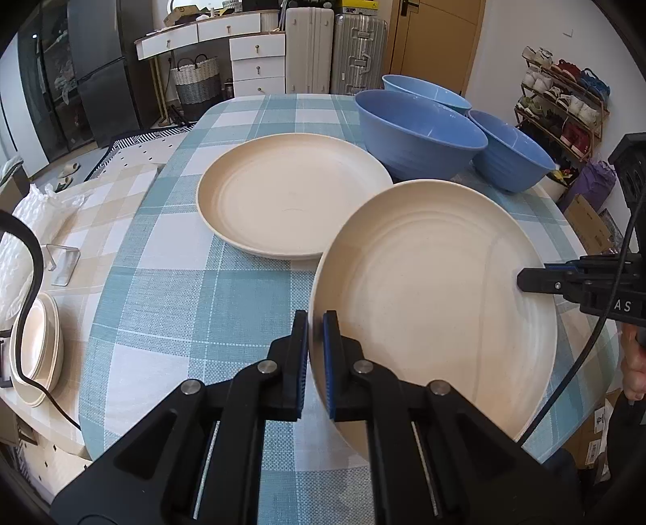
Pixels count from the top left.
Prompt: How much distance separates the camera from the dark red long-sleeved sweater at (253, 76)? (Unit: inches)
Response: dark red long-sleeved sweater not found

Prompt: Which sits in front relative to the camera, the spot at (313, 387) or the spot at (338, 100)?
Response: the spot at (313, 387)

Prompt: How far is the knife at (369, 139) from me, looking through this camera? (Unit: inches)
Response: knife not found

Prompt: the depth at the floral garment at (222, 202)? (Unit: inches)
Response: no floral garment in view

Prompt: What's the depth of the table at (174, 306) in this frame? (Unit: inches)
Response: 6.9 inches

